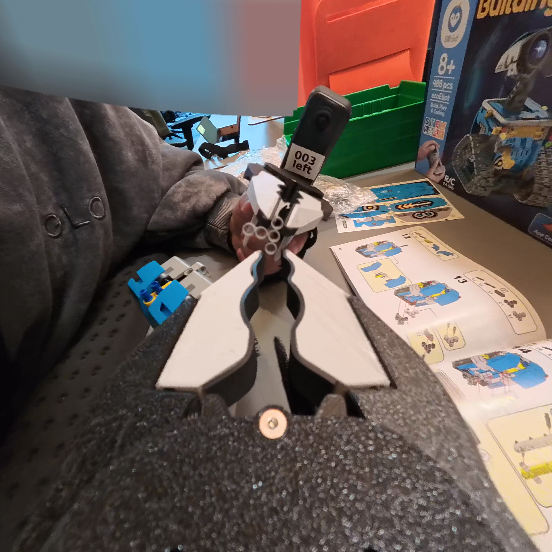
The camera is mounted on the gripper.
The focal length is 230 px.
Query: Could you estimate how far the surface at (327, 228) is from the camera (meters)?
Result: Roughly 0.363 meters.
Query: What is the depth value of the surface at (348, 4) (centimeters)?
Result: It's about 44.7 centimeters away.
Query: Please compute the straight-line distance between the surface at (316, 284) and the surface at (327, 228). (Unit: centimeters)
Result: Approximately 27.9 centimeters.
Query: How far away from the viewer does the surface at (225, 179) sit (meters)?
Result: It's 0.344 meters away.
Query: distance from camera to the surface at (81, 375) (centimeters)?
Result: About 22.9 centimeters.
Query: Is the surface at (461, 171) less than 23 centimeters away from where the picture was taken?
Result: no
